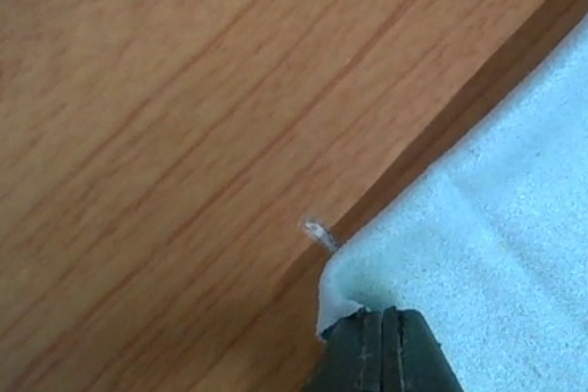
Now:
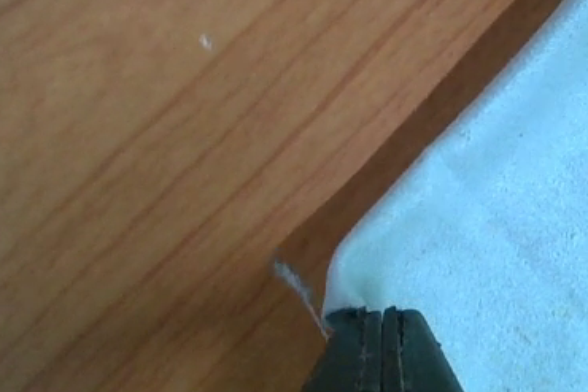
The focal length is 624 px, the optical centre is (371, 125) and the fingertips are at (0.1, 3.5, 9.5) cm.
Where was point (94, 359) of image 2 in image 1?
[122, 317]
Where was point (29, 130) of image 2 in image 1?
[54, 79]
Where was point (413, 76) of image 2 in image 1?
[452, 28]
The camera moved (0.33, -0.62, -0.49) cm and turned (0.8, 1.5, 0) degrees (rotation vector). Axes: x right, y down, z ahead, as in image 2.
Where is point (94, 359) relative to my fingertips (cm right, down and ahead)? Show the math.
In image 1: (122, 317)
Lens distortion: small
Without the rotation = (122, 317) rotated by (-0.8, -1.5, 0) degrees = (102, 329)
Shift in y = 329 - 359 = -30 px
Pixels from centre = 329 - 125 = 204 px
Depth = (focal length * move down - pixels from centre * move ahead) / shift = (624 * (-0.62) - 204 * (-0.49)) / (-30) = (-386.88 - (-99.96)) / (-30) = -286.92 / (-30) = 9.6 cm
Right of the camera = (x - centre x) * depth / focal length = (94 - 371) * 9.6 / 624 = -4.3 cm
Down from the camera = (y - centre y) * depth / focal length = (359 - 125) * 9.6 / 624 = 3.6 cm
Offset = (right, down, depth) - fingertips = (-4.3, 3.6, 9.6) - (0.1, 3.5, 9.5) = (-4.4, 0.1, 0.1) cm
Between the fingers? maybe
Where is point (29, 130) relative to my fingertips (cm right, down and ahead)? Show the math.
In image 1: (54, 79)
Lens distortion: small
Without the rotation = (54, 79) rotated by (-0.8, -1.5, 0) degrees = (33, 87)
Shift in y = 87 - 130 = -43 px
Pixels from centre = 87 - 125 = -38 px
Depth = (focal length * move down - pixels from centre * move ahead) / shift = (624 * (-0.62) - (-38) * (-0.49)) / (-43) = (-386.88 - 18.62) / (-43) = -405.5 / (-43) = 9.4 cm
Right of the camera = (x - centre x) * depth / focal length = (29 - 371) * 9.4 / 624 = -5.2 cm
Down from the camera = (y - centre y) * depth / focal length = (130 - 125) * 9.4 / 624 = 0.1 cm
Offset = (right, down, depth) - fingertips = (-5.2, 0.1, 9.4) - (0.1, 3.5, 9.5) = (-5.3, -3.4, -0.1) cm
Between the fingers? no
